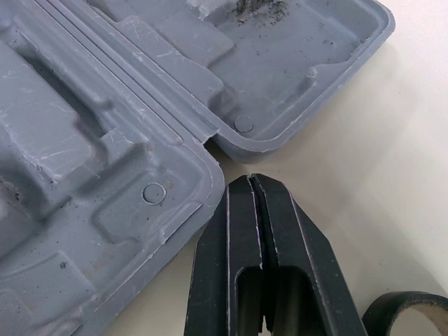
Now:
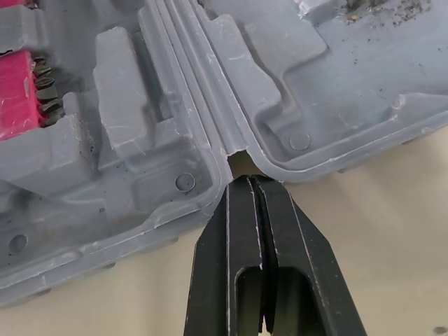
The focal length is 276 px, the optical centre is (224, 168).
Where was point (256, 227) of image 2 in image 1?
on the gripper
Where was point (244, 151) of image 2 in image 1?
moved
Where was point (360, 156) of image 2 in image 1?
moved
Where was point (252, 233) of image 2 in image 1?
on the gripper
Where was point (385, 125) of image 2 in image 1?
moved
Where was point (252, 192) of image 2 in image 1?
on the gripper
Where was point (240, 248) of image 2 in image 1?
on the gripper
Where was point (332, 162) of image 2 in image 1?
moved
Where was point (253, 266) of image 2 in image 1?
on the gripper
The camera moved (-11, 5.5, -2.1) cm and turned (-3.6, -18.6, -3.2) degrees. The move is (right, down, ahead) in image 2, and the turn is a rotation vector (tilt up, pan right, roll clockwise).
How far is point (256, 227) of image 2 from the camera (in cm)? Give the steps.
Same point in image 1: it moves with the camera, so can't triangulate
Depth by eye: about 6.6 cm
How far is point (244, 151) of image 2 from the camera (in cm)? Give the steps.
Same point in image 1: it moved, so can't triangulate
Depth by eye: about 9.9 cm
